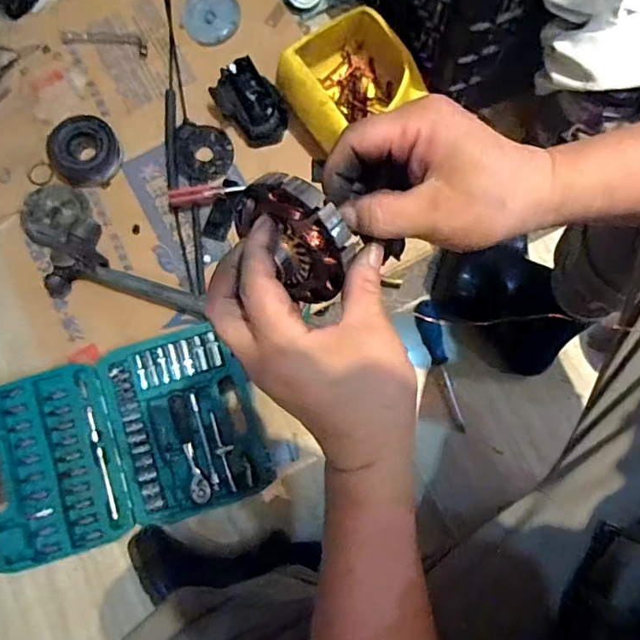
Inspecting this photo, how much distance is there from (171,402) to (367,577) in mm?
537

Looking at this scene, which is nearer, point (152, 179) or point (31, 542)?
point (31, 542)

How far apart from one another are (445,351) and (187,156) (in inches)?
19.75

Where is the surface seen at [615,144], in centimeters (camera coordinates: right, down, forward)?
(15.7, -9.3, 27.3)

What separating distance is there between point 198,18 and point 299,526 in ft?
2.76

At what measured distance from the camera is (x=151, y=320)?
76.9 centimetres

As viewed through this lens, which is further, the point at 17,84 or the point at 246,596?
the point at 17,84

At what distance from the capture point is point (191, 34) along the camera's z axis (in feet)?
2.93

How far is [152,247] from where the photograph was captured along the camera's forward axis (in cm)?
79.6

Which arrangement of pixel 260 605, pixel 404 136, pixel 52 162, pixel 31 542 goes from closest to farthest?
pixel 404 136 < pixel 260 605 < pixel 31 542 < pixel 52 162

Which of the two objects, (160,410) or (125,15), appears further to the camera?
(125,15)

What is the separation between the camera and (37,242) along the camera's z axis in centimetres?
80.2

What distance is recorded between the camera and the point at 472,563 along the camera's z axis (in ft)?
1.16

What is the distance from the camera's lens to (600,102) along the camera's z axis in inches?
26.84

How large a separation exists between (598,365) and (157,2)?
3.106 feet

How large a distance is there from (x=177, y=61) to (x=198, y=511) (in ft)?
2.42

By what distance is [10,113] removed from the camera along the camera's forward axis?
0.86 meters

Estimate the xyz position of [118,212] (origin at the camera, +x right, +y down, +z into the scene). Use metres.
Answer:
(-0.320, -0.169, 0.814)

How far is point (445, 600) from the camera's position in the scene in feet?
1.15

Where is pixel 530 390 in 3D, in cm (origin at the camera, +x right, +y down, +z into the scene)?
(31.2, 10.5, 74.7)

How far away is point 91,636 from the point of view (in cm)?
64.0

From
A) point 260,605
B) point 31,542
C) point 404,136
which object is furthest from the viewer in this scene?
point 31,542

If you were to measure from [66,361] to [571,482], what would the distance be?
2.242 feet
